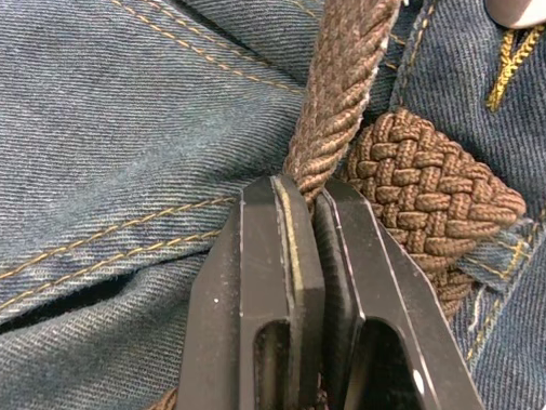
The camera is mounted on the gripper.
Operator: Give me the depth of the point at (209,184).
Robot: Roughly 3.7 inches.
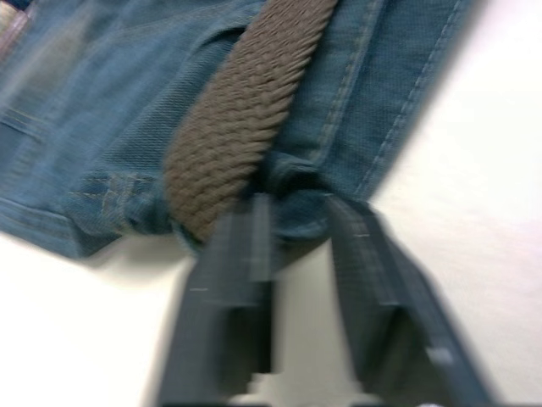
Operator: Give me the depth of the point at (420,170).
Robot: Roughly 4.0 inches.
